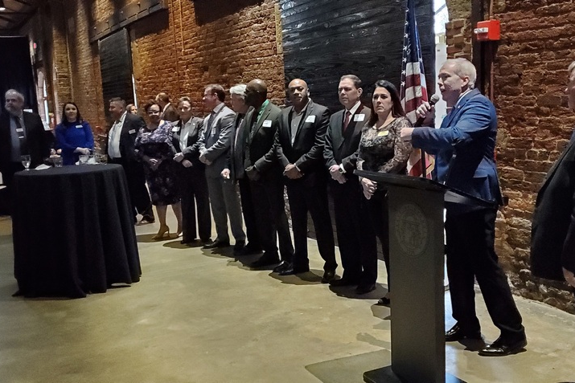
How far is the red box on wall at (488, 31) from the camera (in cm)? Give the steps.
Endpoints: (473, 30), (500, 30)
True span ≈ 17.3 cm
Apparent span = 500 - 473 = 27 px
Focal length ≈ 630 px
Distance = focal length · true span / apparent span = 630 · 17.3 / 27 = 403.7 cm
